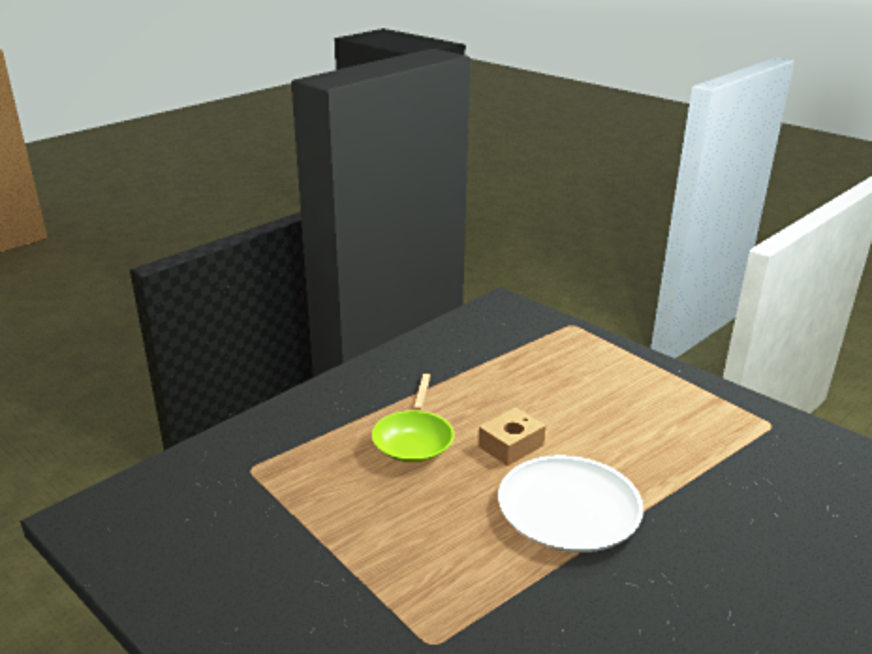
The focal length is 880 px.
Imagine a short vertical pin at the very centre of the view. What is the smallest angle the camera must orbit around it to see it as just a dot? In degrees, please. Around 61 deg.
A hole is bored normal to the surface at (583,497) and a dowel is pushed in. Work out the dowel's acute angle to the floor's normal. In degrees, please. Around 0 deg.
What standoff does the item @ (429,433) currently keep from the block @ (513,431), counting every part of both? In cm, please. Around 3 cm.
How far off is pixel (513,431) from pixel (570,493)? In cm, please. Around 13 cm.
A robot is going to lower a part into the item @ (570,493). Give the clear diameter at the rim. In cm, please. Around 16 cm.
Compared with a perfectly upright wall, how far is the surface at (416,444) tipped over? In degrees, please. Around 89 deg.
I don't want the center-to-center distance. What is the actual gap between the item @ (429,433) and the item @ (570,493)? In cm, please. Around 9 cm.
